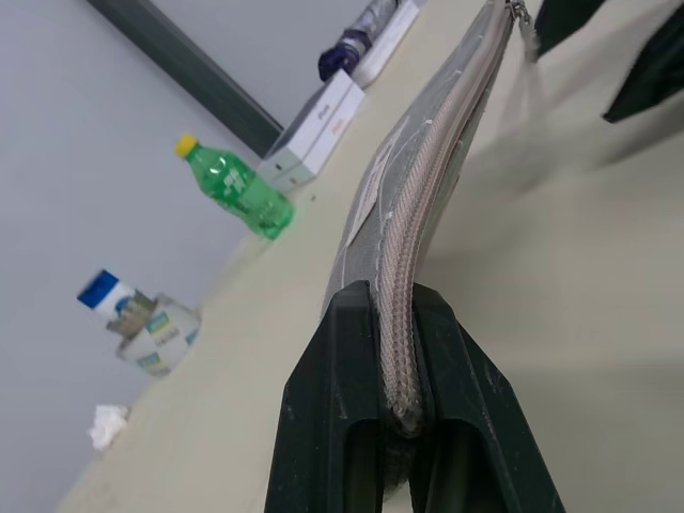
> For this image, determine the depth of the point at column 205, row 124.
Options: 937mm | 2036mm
937mm
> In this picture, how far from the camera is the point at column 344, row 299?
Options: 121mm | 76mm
76mm
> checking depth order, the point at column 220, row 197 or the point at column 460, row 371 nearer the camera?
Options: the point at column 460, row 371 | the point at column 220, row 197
the point at column 460, row 371
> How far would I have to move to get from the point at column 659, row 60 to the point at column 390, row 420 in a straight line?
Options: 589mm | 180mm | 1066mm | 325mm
180mm
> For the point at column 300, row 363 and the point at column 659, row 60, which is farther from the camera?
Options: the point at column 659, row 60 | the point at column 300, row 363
the point at column 659, row 60
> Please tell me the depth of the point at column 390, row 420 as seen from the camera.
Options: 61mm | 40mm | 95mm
61mm
